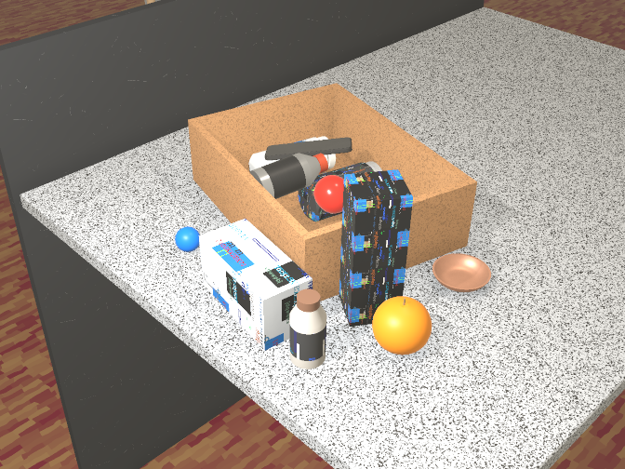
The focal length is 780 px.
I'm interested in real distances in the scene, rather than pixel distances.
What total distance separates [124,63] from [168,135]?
0.595 ft

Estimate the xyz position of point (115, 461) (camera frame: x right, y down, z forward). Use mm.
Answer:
(-474, 546, 1868)

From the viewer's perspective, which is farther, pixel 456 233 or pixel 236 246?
pixel 456 233

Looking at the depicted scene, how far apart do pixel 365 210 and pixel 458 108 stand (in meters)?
0.744

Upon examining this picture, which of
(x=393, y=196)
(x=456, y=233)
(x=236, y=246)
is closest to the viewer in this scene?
(x=393, y=196)

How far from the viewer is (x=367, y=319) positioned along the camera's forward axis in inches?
42.71

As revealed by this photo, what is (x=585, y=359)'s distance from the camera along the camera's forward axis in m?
1.041

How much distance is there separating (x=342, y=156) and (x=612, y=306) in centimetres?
56.2

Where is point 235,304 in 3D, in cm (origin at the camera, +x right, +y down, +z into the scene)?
(-10.6, 9.7, 107.6)

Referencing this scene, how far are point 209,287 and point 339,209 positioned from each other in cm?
23.4

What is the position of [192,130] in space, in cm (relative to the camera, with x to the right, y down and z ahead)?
(-20.6, -17.7, 132.4)

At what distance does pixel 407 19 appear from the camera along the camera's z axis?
6.349ft

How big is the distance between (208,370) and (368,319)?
0.982 meters

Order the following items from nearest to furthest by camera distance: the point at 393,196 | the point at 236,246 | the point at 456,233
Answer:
the point at 393,196, the point at 236,246, the point at 456,233

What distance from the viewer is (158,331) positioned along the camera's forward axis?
1.777 metres

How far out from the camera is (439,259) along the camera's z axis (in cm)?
118.2

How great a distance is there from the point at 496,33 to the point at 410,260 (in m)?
1.018

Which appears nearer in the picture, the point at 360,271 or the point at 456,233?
the point at 360,271

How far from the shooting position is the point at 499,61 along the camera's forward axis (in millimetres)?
1836

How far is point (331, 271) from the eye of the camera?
110.9 centimetres

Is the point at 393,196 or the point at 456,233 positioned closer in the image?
the point at 393,196

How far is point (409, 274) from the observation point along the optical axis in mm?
1184

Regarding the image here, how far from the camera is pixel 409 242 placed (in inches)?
45.90
